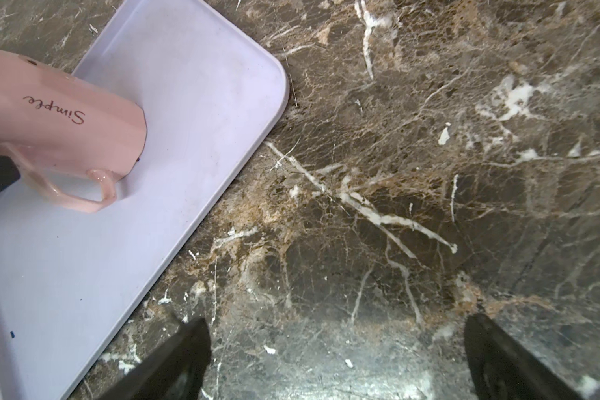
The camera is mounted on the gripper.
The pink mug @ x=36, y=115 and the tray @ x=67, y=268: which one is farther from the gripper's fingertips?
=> tray
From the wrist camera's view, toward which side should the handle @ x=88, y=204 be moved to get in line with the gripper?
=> right
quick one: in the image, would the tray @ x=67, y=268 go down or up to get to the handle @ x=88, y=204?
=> up
